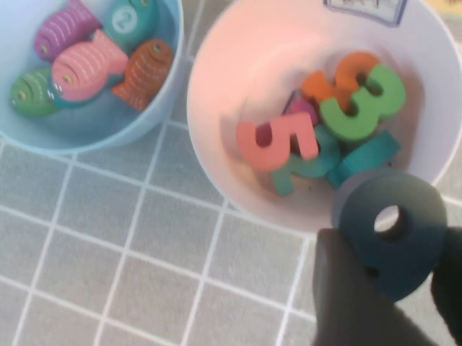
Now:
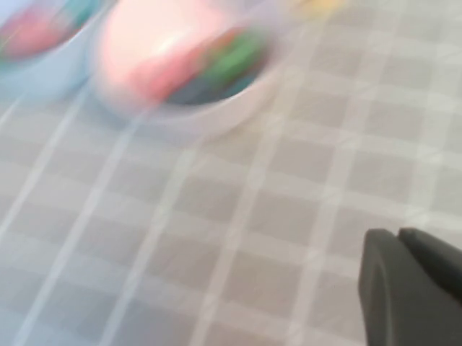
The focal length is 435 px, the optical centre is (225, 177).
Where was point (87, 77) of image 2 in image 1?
[188, 77]
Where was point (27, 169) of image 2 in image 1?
[131, 206]
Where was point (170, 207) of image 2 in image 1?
[312, 277]
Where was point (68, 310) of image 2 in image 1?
out of view
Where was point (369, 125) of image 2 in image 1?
out of view
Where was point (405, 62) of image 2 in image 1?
out of view
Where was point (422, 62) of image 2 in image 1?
out of view
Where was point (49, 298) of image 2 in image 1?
out of view
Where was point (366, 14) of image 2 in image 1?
out of view
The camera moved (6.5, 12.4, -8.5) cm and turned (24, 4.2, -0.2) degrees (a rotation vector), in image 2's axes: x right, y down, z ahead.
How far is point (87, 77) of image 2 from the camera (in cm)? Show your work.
In image 1: (188, 77)
Lens distortion: small
Without the rotation = (188, 77) rotated by (-24, -4.2, 0.2) degrees = (156, 262)
Disparity in y = 262 - 77 = 185 px
Pixels from centre = 262 - 177 = 85 px
Depth = (focal length * move down - pixels from centre * move ahead) / disparity = (435 * 12.4 - 85 * (-8.5)) / 185 = (5394 - (-722.5)) / 185 = 6116.5 / 185 = 33.1 cm
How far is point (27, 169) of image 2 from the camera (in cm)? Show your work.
In image 1: (131, 206)
Lens distortion: small
Without the rotation = (131, 206) rotated by (-24, -4.2, 0.2) degrees = (81, 409)
Disparity in y = 409 - 169 = 240 px
Pixels from centre = 409 - 177 = 232 px
Depth = (focal length * move down - pixels from centre * move ahead) / disparity = (435 * 12.4 - 232 * (-8.5)) / 240 = (5394 - (-1972)) / 240 = 7366 / 240 = 30.7 cm
